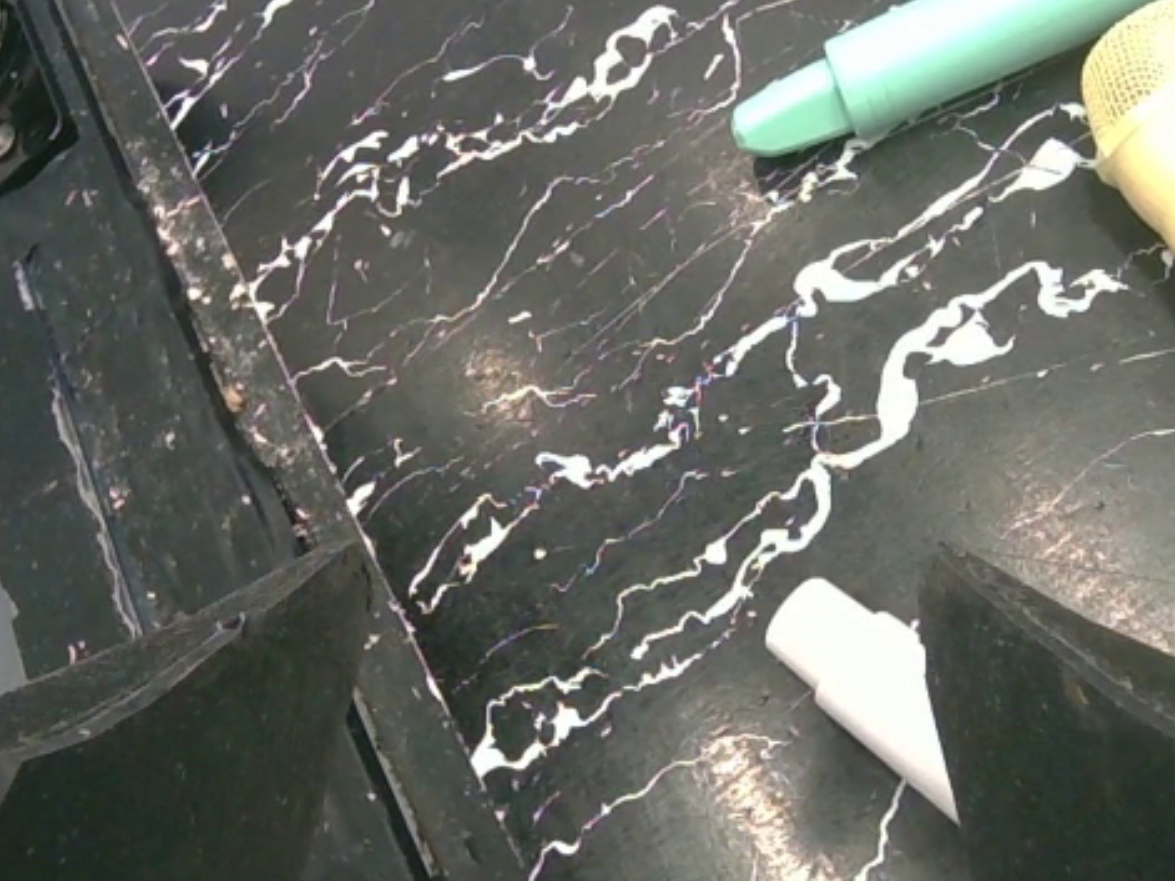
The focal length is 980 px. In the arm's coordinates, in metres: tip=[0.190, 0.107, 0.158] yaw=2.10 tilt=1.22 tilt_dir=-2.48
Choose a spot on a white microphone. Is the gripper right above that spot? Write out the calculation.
White microphone: pixel (859, 667)
Going straight down, the gripper lands at: (799, 659)
Offset right in the image ≈ 0.016 m
Offset up in the image ≈ -0.002 m
Image right, in the arm's axes = (cos(yaw), sin(yaw)) = (cos(2.10), sin(2.10)) = (-0.505, 0.863)
Image up, in the arm's axes = (-sin(yaw), cos(yaw)) = (-0.863, -0.505)
Move = offset right × image right + offset up × image up = 0.016 × (-0.505, 0.863) + (-0.002) × (-0.863, -0.505) = (-0.006, 0.015) m
Target = tip + move = (0.190, 0.107) + (-0.006, 0.015) = (0.184, 0.122) m
Distance to move = √((-0.006)² + 0.015²) = 0.016 m
Lined up (within 0.02 m)? 0.016 < 0.02, so yes
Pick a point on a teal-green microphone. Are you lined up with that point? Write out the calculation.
Teal-green microphone: pixel (1046, 1)
Going straight down, the gripper lands at: (799, 659)
Offset right in the image ≈ 0.084 m
Offset up in the image ≈ 0.183 m
Image right, in the arm's axes = (cos(yaw), sin(yaw)) = (cos(2.10), sin(2.10)) = (-0.505, 0.863)
Image up, in the arm's axes = (-sin(yaw), cos(yaw)) = (-0.863, -0.505)
Move = offset right × image right + offset up × image up = 0.084 × (-0.505, 0.863) + 0.183 × (-0.863, -0.505) = (-0.200, -0.020) m
Target = tip + move = (0.190, 0.107) + (-0.200, -0.020) = (-0.010, 0.087) m
Distance to move = √((-0.200)² + (-0.020)²) = 0.201 m
Lined up (within 0.02 m)? 0.201 ≥ 0.02, so no
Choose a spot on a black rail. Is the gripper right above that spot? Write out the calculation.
Black rail: pixel (120, 455)
Going straight down, the gripper lands at: (799, 659)
Offset right in the image ≈ -0.285 m
Offset up in the image ≈ 0.096 m
Image right, in the arm's axes = (cos(yaw), sin(yaw)) = (cos(2.10), sin(2.10)) = (-0.505, 0.863)
Image up, in the arm's axes = (-sin(yaw), cos(yaw)) = (-0.863, -0.505)
Move = offset right × image right + offset up × image up = -0.285 × (-0.505, 0.863) + 0.096 × (-0.863, -0.505) = (0.061, -0.294) m
Target = tip + move = (0.190, 0.107) + (0.061, -0.294) = (0.251, -0.187) m
Distance to move = √(0.061² + (-0.294)²) = 0.300 m
Lined up (within 0.02 m)? 0.300 ≥ 0.02, so no
